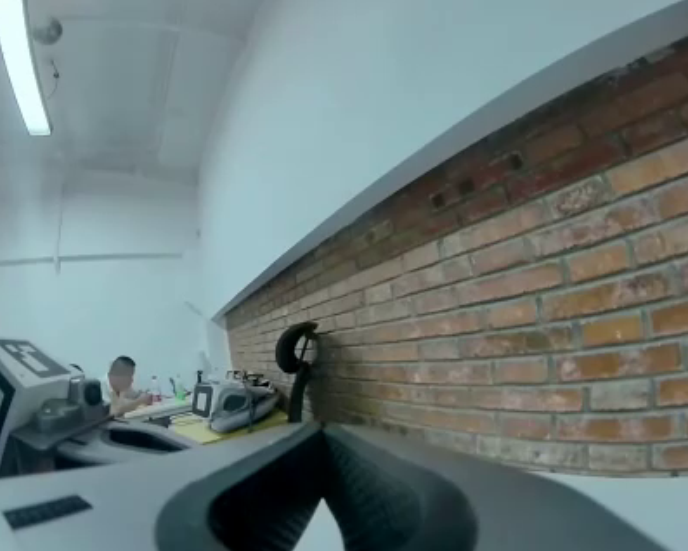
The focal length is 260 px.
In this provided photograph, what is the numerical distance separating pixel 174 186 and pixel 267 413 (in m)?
2.40

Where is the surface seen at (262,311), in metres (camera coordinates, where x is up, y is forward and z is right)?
(-0.201, 1.466, -0.470)

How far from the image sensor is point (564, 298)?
0.38m

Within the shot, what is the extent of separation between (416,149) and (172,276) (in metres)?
2.34

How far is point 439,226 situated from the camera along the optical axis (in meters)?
0.59

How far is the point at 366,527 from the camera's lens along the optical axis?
0.07 meters

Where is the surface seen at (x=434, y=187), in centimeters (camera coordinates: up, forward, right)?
(20.8, 59.6, 21.1)

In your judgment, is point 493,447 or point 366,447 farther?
point 493,447

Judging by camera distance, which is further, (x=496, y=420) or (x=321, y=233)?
(x=321, y=233)

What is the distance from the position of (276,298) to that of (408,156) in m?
1.00

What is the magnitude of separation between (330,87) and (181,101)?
172.9cm

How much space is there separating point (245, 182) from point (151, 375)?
1.72 m

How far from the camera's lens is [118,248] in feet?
6.17

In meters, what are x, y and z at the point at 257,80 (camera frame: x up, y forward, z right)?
(0.987, 1.144, -0.425)

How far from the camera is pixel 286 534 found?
0.07 m

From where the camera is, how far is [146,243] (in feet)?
6.68

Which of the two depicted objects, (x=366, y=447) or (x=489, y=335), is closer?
(x=366, y=447)

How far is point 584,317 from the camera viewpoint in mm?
352

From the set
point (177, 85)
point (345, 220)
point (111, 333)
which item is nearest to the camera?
point (345, 220)

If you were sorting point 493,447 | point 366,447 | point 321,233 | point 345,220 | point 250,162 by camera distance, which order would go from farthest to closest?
point 250,162 → point 321,233 → point 345,220 → point 493,447 → point 366,447

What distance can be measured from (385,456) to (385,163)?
550mm

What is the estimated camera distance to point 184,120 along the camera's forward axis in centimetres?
182.1

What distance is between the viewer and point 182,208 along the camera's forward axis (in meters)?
2.33
